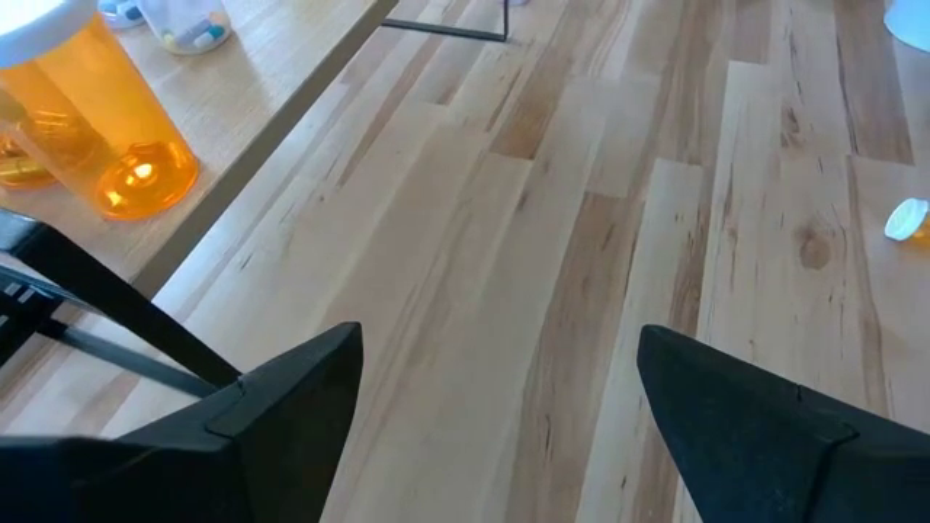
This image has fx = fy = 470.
distance left right from fingers to the white cap located at <906, 220>? Tell me briefly. -> My estimate is 0.271 m to the right.
What's the distance from my viewpoint to the white cap located at <906, 220>? Tell me briefly. -> Looks like 0.300 m.
